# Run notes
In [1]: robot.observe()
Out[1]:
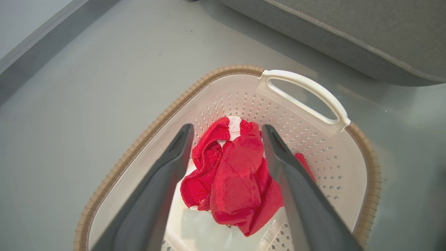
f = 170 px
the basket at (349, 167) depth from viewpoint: 18.1 cm
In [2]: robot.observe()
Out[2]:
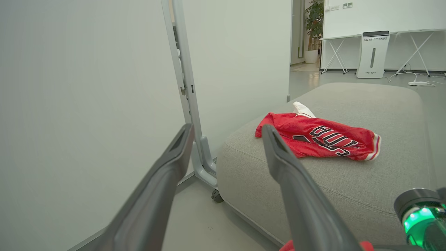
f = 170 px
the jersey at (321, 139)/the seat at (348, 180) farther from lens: the jersey
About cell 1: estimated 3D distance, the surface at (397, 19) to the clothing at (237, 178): 29.7 cm
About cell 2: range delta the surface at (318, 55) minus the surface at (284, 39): 292.8 cm
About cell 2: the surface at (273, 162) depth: 8.9 cm
